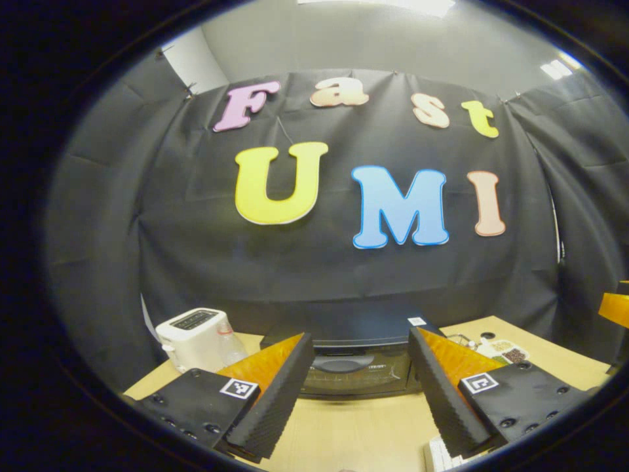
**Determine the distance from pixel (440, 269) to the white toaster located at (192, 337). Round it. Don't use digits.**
eighty-four centimetres

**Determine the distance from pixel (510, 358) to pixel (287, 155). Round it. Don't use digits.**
one hundred six centimetres

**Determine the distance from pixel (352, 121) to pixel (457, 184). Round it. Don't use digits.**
fifty-three centimetres

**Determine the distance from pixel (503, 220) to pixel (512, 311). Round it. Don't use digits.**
fifty-three centimetres

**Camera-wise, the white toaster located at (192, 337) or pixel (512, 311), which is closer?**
the white toaster located at (192, 337)

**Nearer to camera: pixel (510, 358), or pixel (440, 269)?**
pixel (510, 358)

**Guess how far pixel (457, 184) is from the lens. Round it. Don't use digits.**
seventy-one centimetres

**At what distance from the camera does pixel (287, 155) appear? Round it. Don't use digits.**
seventy-six centimetres

